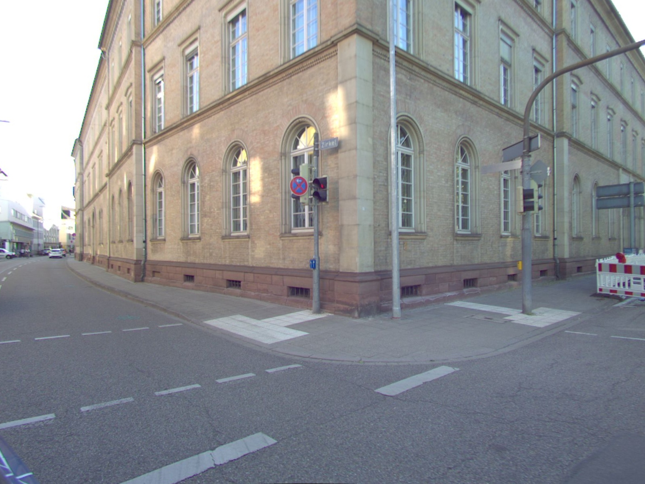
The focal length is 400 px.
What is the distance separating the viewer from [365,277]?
28.0 ft

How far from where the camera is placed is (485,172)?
10342 millimetres

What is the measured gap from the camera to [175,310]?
1003cm

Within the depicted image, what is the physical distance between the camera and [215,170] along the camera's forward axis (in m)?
13.0

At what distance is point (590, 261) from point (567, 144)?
589cm

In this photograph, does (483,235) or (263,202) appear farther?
(483,235)

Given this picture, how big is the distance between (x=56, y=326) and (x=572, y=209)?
19107 mm

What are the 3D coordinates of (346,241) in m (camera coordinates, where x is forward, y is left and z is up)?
(8.66, -0.52, 0.00)

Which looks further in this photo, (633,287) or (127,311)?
(633,287)

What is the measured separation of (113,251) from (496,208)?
68.4 feet

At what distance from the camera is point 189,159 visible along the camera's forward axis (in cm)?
1425

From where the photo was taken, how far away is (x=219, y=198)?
41.8 ft

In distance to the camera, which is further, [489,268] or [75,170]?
[75,170]

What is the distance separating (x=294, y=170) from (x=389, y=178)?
258 centimetres

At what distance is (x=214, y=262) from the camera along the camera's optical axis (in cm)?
1294

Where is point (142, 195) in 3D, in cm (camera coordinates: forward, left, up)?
(1725, 783, 196)

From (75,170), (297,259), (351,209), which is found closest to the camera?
(351,209)

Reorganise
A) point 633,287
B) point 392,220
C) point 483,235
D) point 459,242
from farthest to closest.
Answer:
point 633,287
point 483,235
point 459,242
point 392,220

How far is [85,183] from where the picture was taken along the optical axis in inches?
1731

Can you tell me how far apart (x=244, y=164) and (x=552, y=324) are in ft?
29.3

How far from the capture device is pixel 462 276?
11414mm

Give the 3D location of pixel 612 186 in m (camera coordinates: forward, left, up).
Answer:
(22.88, -16.14, 3.00)

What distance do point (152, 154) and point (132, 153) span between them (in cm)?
213
